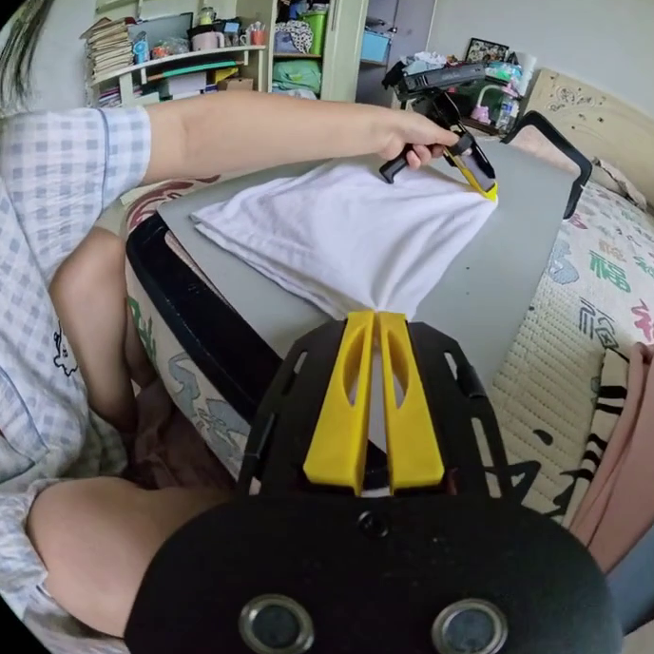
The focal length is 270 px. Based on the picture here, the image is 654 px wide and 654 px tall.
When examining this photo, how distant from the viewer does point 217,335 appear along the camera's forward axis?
21.8cm

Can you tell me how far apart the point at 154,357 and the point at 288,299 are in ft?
0.751

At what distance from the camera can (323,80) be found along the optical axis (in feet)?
5.947

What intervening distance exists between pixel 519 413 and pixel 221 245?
1.107 ft

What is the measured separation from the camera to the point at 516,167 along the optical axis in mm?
681

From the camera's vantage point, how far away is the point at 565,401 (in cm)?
17.8

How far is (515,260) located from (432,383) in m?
0.324

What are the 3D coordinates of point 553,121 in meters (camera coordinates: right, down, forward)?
(1.646, -1.604, 1.165)

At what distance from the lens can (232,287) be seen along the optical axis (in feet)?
0.815

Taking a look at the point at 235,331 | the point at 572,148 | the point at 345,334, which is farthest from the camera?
the point at 572,148

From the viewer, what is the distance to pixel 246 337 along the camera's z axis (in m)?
0.214

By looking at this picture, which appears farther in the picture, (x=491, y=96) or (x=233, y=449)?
(x=491, y=96)

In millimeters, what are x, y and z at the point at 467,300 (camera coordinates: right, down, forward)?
(139, -26, 241)

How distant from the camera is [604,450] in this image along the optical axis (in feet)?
0.442

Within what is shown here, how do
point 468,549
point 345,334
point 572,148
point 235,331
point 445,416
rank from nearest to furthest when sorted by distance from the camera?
point 468,549
point 445,416
point 345,334
point 235,331
point 572,148

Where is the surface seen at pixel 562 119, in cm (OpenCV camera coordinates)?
(169.7, -161.0, 111.0)

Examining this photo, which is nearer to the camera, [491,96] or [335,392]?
[335,392]

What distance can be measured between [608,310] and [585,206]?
0.660 metres

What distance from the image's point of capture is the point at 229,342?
0.698ft

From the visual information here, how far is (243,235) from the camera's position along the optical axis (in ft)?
0.942

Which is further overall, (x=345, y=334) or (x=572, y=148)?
(x=572, y=148)

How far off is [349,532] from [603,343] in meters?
0.376
